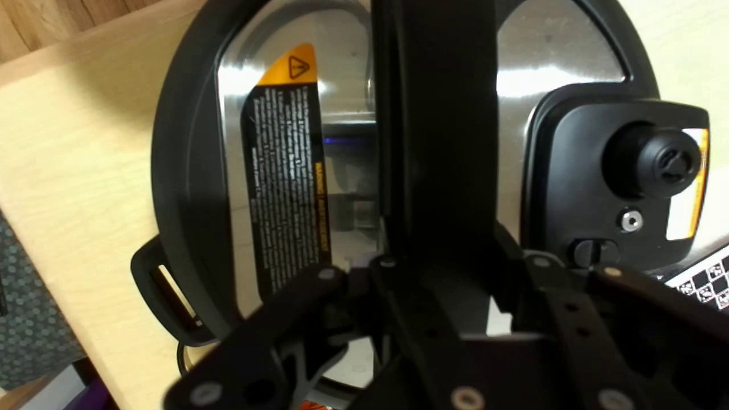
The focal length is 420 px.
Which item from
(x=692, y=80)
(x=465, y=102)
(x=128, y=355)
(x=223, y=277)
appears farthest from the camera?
(x=128, y=355)

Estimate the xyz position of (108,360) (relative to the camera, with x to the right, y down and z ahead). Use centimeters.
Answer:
(-32.3, 19.4, 52.2)

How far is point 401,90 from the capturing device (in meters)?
0.130

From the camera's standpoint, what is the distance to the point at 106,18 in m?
1.107

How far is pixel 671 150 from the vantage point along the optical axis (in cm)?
16.2

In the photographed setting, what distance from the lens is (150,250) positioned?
0.849 feet

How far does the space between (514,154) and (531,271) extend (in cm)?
8.0

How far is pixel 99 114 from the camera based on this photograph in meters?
0.452

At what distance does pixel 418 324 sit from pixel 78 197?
1.671ft

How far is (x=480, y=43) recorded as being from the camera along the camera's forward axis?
131 mm

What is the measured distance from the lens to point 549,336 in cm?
9.6

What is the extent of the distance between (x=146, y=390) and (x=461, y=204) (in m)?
0.559

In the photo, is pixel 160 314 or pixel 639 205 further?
pixel 160 314

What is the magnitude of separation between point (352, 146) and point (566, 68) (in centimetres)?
10.3

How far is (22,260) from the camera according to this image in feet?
2.569

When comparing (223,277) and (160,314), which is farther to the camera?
(160,314)

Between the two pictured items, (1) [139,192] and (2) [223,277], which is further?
(1) [139,192]

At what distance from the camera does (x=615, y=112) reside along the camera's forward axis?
0.582 ft

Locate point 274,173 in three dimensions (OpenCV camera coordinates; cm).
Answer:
(-3.9, -1.4, 17.6)

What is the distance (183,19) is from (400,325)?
451 mm

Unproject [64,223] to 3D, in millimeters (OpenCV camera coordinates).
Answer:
(-347, 20, 479)

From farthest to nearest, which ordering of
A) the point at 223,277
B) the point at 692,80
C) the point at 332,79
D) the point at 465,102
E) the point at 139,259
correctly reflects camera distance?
the point at 692,80 → the point at 139,259 → the point at 223,277 → the point at 332,79 → the point at 465,102

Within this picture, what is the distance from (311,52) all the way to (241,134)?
0.145 feet
